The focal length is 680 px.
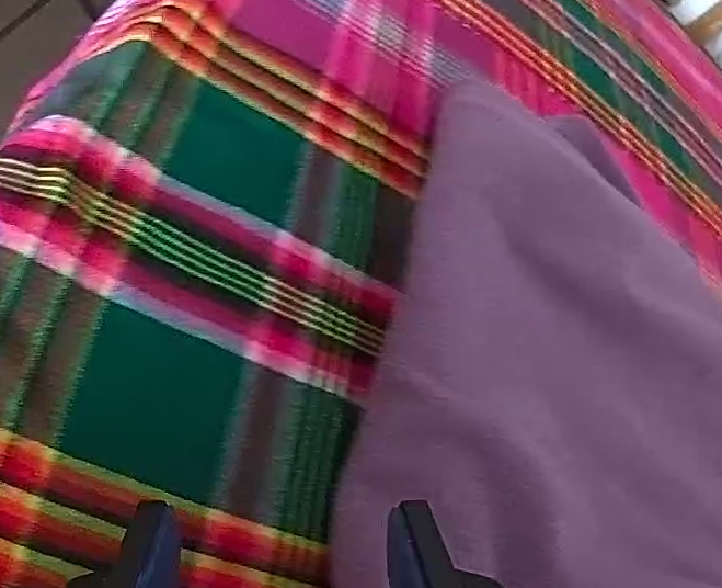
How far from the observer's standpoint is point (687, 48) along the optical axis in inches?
22.63

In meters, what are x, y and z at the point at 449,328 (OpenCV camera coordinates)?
(0.022, 0.009, 0.167)

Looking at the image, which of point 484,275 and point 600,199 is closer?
point 484,275

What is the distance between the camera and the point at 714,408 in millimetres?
217

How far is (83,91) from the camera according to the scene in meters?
0.161

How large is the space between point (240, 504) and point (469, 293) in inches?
3.15

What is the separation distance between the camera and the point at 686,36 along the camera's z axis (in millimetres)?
602

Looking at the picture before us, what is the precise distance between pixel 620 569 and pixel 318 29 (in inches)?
8.07

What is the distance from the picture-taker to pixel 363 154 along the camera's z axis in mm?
214

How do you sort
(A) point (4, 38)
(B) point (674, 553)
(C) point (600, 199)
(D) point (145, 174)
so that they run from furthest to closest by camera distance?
(A) point (4, 38) → (C) point (600, 199) → (B) point (674, 553) → (D) point (145, 174)

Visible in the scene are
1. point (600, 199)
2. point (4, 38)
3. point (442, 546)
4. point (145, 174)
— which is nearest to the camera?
point (442, 546)

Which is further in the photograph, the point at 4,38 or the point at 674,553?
the point at 4,38

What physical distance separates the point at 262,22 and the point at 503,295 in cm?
12.0

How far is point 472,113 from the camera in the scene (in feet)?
0.700

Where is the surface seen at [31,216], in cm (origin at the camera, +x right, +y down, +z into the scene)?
(-7.4, -1.8, 13.9)

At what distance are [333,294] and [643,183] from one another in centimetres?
23.6

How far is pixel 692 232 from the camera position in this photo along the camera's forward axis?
14.21 inches

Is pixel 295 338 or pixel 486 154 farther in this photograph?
pixel 486 154

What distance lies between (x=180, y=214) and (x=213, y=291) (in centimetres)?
2.2

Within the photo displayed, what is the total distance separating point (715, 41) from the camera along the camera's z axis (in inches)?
64.92

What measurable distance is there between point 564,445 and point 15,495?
140 millimetres

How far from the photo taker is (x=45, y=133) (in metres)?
0.150

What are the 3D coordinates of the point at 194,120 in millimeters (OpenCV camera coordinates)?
(-45, -49, 178)
